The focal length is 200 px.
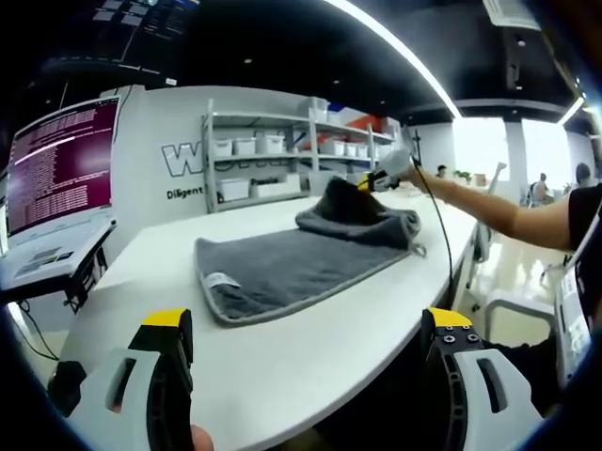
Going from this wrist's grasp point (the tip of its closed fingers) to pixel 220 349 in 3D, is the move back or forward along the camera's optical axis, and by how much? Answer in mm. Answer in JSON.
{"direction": "forward", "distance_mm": 31}

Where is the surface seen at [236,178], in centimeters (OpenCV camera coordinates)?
(-103.3, -70.2, 282.3)

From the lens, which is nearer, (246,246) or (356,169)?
(246,246)

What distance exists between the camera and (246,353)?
15.3cm

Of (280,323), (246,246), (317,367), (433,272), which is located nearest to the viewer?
(317,367)

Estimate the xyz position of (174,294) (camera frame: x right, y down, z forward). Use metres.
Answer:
(-0.204, 0.109, 0.249)

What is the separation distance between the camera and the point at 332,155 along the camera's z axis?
122.31 inches

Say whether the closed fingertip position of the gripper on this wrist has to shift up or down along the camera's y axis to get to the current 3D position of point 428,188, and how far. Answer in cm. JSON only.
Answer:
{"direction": "up", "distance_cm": 13.0}

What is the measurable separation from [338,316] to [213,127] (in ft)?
9.95

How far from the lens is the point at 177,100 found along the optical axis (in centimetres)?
202.9

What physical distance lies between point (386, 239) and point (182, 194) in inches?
108.30

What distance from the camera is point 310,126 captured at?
2720 millimetres

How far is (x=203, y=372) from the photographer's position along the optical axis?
0.400 ft

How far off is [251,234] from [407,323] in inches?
19.41

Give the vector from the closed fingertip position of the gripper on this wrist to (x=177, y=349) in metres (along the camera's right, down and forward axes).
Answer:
(-0.055, 0.005, -0.062)

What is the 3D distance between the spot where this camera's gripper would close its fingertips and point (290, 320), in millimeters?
97

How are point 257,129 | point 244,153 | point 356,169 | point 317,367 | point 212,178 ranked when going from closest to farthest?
point 317,367, point 212,178, point 244,153, point 257,129, point 356,169

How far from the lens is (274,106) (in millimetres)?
3005

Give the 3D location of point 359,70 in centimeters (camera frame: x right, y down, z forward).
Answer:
(93.1, -263.2, 257.2)

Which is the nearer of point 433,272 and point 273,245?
point 433,272

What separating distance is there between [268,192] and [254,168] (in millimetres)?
584

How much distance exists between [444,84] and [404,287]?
4.84m

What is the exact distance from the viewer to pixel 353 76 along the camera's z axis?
276.1 cm

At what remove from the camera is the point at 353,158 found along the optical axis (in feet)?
11.16

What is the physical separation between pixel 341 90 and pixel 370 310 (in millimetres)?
4189

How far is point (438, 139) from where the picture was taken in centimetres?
464.5
